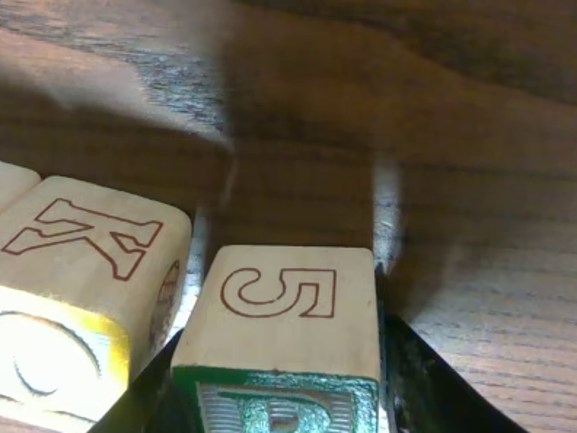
(1) Determine how far the end effector tips are from the block at pixel (276, 366). Use inches. Answer in JSON.
Solution: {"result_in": 1.1}
